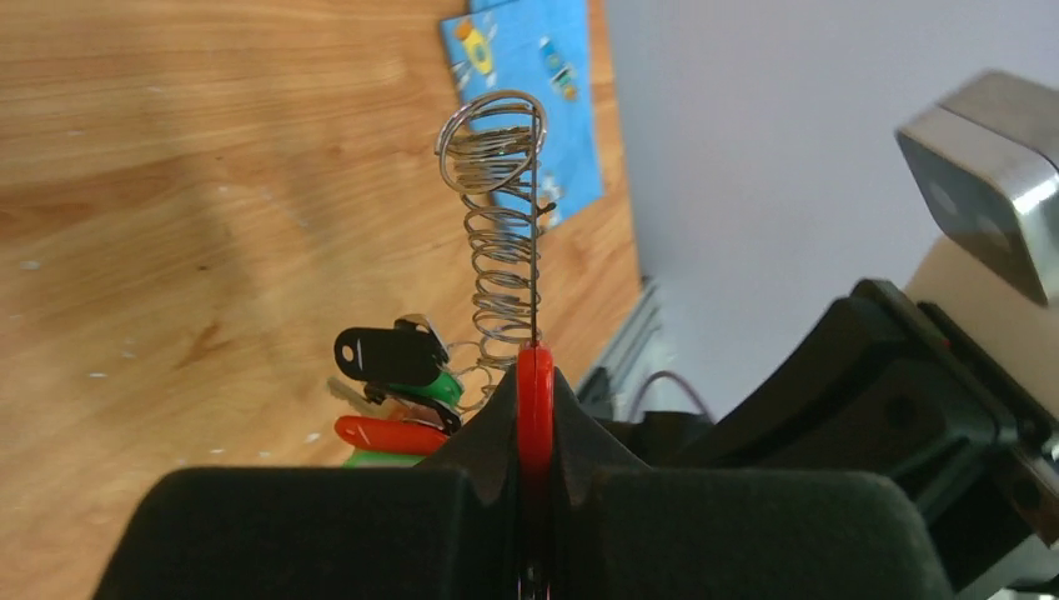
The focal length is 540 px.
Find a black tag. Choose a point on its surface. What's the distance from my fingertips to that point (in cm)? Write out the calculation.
Where the fingertips would meet: at (536, 373), depth ≈ 14.9 cm
Black tag: at (380, 355), depth ≈ 18.3 cm
Forward = object depth - fingertip depth = 18.3 - 14.9 = 3.4 cm
Right of the fingertips ≈ -5.3 cm
Down from the fingertips ≈ -0.2 cm
Total distance = sqrt(forward^2 + right^2 + down^2) = sqrt(3.4^2 + (-5.3)^2 + (-0.2)^2) = 6.3 cm
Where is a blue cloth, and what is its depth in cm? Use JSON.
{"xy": [531, 31], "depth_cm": 40.3}
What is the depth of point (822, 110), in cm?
57.2
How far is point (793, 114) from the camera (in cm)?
58.5
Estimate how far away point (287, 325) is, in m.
0.247
